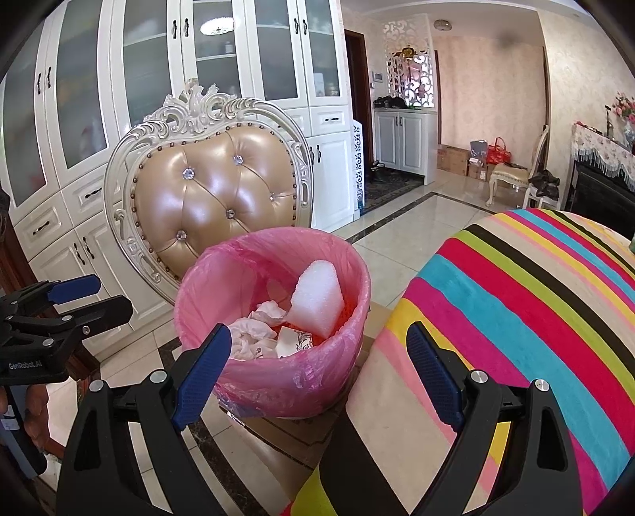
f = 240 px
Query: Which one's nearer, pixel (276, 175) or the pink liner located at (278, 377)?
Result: the pink liner located at (278, 377)
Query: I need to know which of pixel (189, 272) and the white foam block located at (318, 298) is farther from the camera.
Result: pixel (189, 272)
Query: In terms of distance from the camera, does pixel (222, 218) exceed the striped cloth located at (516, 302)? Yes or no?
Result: yes
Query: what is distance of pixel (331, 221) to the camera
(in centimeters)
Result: approx. 195.9 centimeters
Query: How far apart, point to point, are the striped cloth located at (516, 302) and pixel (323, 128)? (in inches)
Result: approx. 63.7 inches
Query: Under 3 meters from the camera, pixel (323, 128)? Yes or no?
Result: yes
